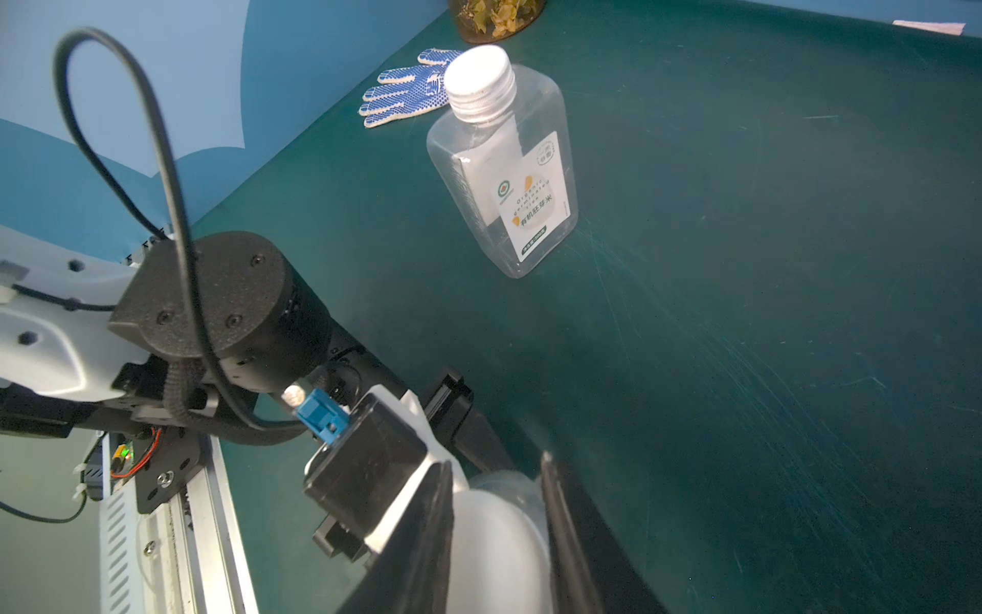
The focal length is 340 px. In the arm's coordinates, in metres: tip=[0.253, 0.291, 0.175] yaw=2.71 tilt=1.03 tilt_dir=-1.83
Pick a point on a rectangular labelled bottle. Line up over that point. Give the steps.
Rectangular labelled bottle: at (510, 175)
Going straight down, the gripper lands at: (558, 500)
Error right in the picture ≈ -0.006 m
Error up in the picture ≈ 0.179 m
Picture right, in the arm's axes = (cos(yaw), sin(yaw)) = (cos(2.71), sin(2.71)) = (-0.908, 0.418)
Picture up, in the arm's axes = (-sin(yaw), cos(yaw)) = (-0.418, -0.908)
Move = error right × picture right + error up × picture up = -0.006 × (-0.908, 0.418) + 0.179 × (-0.418, -0.908) = (-0.069, -0.165) m
Goal = tip + move = (0.253, 0.291) + (-0.069, -0.165) = (0.184, 0.126) m
Distance to move = √((-0.069)² + (-0.165)²) = 0.179 m
Already lined up (within 0.02 m)? 0.179 ≥ 0.02, so no
